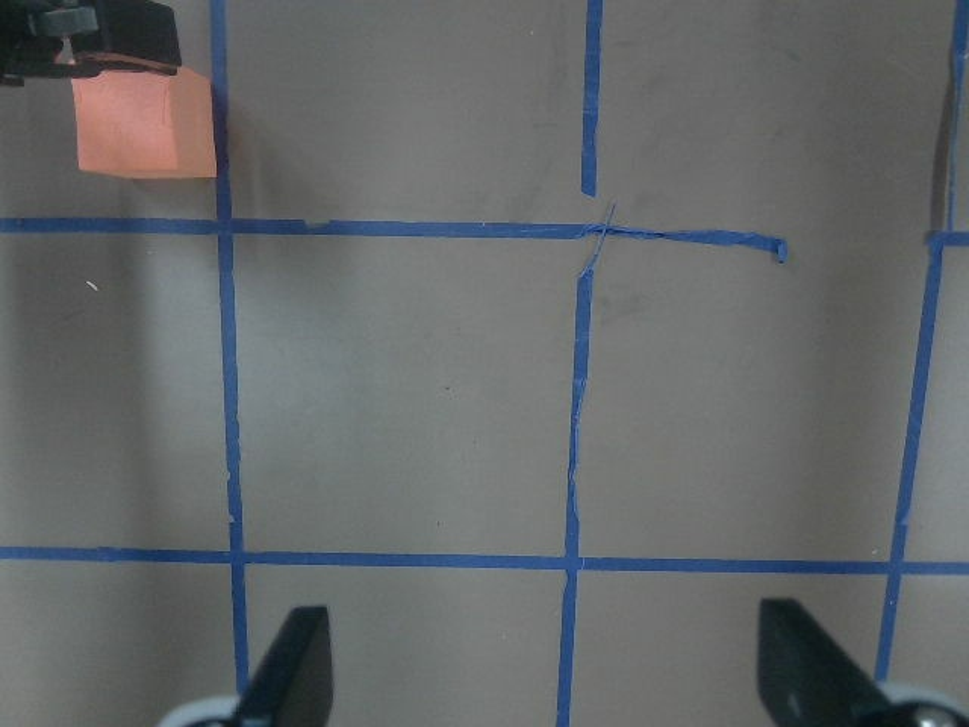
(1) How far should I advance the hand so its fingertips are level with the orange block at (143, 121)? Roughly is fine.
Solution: That'd be 26 centimetres.
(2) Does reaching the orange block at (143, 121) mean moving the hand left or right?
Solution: Left.
